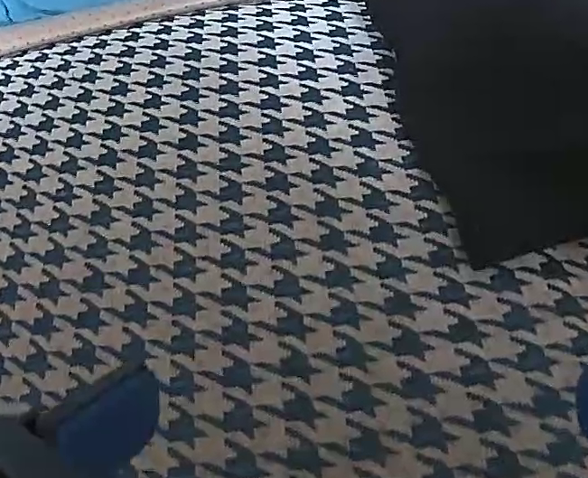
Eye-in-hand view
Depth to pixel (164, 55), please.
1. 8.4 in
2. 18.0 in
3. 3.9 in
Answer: 2
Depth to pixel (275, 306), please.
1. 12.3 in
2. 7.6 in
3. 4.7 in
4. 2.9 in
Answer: 1
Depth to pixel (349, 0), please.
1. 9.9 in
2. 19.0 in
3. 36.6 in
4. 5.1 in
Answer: 2
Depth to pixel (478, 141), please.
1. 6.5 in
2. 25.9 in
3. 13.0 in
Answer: 3
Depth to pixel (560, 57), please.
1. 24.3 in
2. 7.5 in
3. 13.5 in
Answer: 3
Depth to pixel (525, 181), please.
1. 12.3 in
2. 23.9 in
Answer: 1
